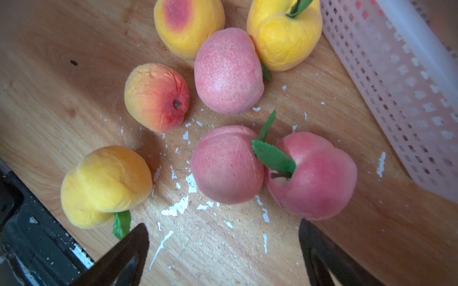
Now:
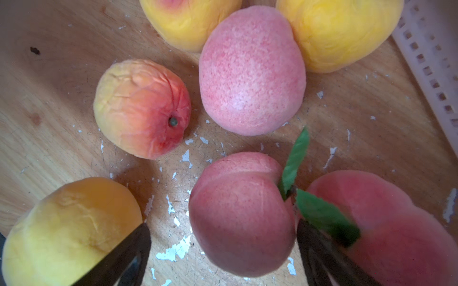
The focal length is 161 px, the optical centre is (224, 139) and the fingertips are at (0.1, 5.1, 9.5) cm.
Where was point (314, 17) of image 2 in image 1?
[265, 33]
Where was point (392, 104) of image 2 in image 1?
[336, 93]
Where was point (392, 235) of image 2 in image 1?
[310, 160]
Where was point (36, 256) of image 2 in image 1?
[86, 185]
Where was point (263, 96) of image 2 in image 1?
[233, 80]
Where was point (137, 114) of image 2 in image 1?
[153, 95]
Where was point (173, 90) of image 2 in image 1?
[177, 82]
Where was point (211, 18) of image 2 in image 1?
[202, 36]
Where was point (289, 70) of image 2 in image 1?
[247, 64]
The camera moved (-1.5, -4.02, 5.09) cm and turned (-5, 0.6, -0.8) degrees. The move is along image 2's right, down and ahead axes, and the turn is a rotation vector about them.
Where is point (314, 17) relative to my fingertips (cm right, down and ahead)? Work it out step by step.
In image 1: (265, 33)
Lens distortion: small
Corrected for the turn = (265, 33) rotated by (5, -0.6, 0.8) degrees = (267, 13)
Shift in x = 267 - 314 = -47 px
Pixels from centre = 267 - 224 = 43 px
Depth = (focal length × move right - pixels from centre × move ahead) / shift = (161 × (-1.5) - 43 × 5.09) / (-47) = (-241.5 - 218.87) / (-47) = -460.37 / (-47) = 9.8 cm
Right of the camera ≈ 5.5 cm
Down from the camera ≈ -7.0 cm
From the fingertips = (right, down, depth) - fingertips = (5.5, -7.0, 9.8) - (0.1, 5.1, 9.5) = (5.4, -12.1, 0.3) cm
Between the fingers? no
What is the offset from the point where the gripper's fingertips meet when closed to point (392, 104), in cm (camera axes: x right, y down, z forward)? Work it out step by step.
In image 1: (336, 93)
Lens distortion: small
Corrected for the turn = (336, 93) rotated by (5, -0.6, 0.8) degrees = (337, 79)
Shift in x = 337 - 392 = -55 px
Pixels from centre = 337 - 224 = 113 px
Depth = (focal length × move right - pixels from centre × move ahead) / shift = (161 × (-1.5) - 113 × 5.09) / (-55) = (-241.5 - 575.17) / (-55) = -816.67 / (-55) = 14.8 cm
Right of the camera ≈ 15.6 cm
Down from the camera ≈ -3.1 cm
From the fingertips = (right, down, depth) - fingertips = (15.6, -3.1, 14.8) - (0.1, 5.1, 9.5) = (15.5, -8.2, 5.3) cm
Between the fingers? no
